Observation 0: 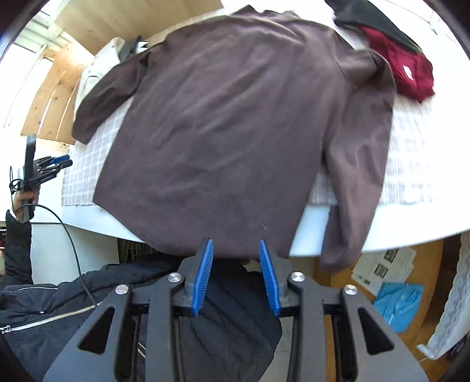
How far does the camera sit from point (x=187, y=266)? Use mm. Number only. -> 87
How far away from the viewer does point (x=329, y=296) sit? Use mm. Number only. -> 65
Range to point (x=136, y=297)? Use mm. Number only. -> 64
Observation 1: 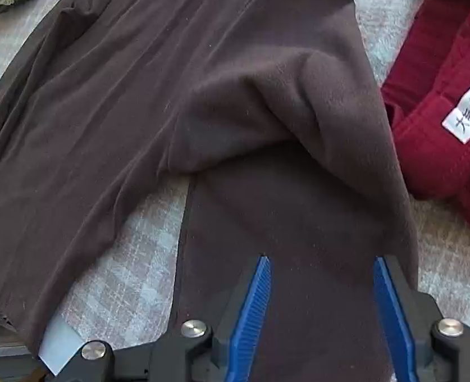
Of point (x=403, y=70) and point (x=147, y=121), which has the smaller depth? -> point (x=403, y=70)
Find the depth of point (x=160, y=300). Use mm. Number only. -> 224
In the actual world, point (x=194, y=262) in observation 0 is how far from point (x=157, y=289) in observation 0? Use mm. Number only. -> 27
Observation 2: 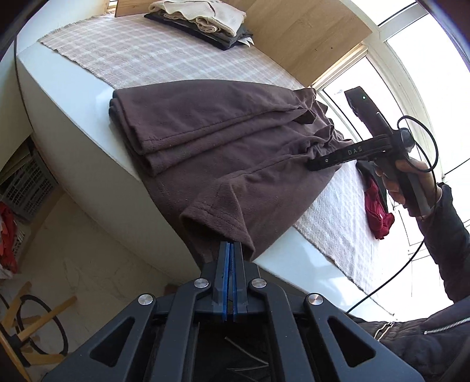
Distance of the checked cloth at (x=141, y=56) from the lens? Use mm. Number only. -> 194
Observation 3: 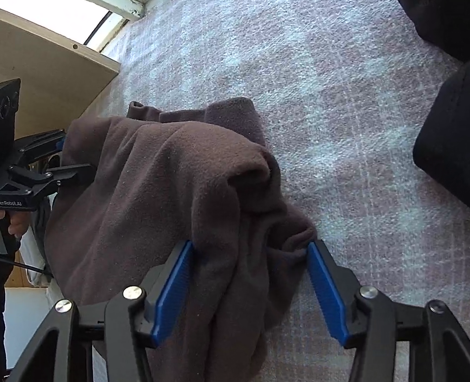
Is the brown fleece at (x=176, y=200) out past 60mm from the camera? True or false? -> True
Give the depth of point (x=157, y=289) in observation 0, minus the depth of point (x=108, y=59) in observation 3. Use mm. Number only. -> -214
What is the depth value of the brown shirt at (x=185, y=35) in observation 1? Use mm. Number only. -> 247
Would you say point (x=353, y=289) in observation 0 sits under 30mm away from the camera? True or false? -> False
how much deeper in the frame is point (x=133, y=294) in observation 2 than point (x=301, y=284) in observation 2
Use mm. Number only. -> 497
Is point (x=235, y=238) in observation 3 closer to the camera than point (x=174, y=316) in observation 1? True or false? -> True
